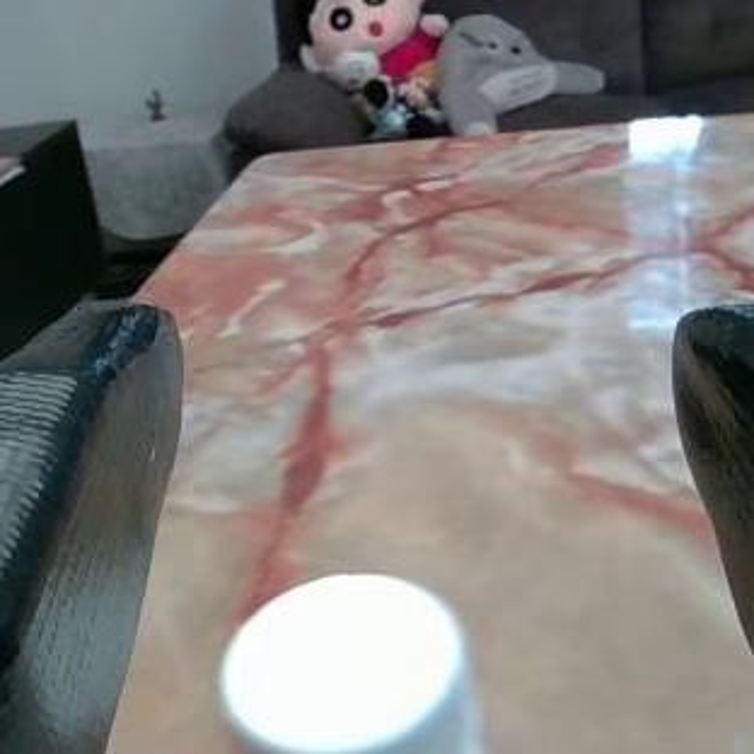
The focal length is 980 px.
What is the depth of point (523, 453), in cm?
38.9
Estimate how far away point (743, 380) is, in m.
0.086
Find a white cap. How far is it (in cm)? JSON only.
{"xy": [349, 694], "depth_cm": 11.6}
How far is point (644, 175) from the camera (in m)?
0.698
